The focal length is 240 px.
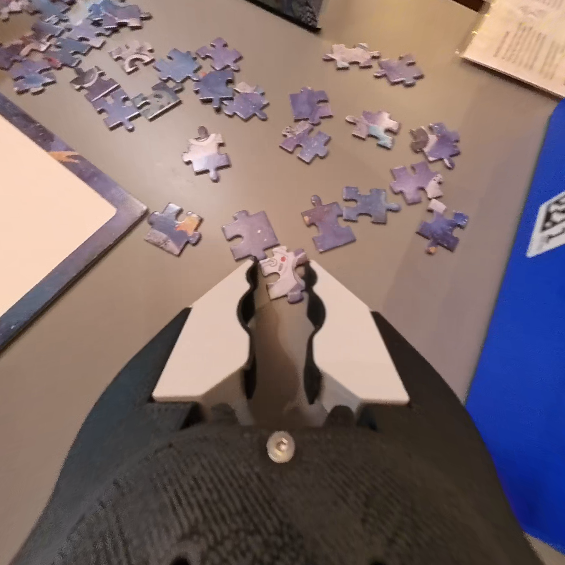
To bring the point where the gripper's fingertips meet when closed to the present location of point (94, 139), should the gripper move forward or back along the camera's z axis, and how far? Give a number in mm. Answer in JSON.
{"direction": "forward", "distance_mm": 27}

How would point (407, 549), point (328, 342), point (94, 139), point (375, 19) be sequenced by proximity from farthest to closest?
point (375, 19) > point (94, 139) > point (328, 342) > point (407, 549)

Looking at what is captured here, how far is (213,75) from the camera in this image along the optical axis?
0.196 m

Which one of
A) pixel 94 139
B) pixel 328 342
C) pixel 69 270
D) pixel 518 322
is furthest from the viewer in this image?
pixel 94 139

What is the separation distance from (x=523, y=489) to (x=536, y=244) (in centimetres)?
12.6

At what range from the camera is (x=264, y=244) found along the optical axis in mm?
159

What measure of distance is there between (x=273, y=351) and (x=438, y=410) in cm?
9.3

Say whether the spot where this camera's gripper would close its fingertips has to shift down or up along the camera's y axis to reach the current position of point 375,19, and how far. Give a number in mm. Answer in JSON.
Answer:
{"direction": "up", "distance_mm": 230}

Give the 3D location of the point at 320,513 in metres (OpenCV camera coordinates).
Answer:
(0.007, 0.040, 0.041)

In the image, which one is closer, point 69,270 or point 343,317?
point 343,317

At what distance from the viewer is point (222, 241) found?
0.160 meters

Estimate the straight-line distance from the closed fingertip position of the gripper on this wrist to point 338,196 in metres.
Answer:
0.064

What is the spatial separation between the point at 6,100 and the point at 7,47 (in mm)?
63

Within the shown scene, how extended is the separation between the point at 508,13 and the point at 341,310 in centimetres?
34.6

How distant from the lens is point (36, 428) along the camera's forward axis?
5.03 inches

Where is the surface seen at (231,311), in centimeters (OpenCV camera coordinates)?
(-2.0, 1.1, 9.2)

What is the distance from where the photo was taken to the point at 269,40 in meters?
0.211

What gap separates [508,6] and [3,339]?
0.483 m

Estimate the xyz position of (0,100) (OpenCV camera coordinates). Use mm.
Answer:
(-222, -144, 187)

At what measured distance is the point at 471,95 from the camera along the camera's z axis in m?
0.197

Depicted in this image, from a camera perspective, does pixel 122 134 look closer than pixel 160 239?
No

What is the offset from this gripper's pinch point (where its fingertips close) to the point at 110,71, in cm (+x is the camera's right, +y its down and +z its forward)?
(-14.5, -16.3, 4.6)

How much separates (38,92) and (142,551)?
30.3 cm

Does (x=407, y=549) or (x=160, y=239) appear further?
(x=160, y=239)

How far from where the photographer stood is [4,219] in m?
0.160

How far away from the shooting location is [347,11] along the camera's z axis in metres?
0.222

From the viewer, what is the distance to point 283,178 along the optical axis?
0.174 metres
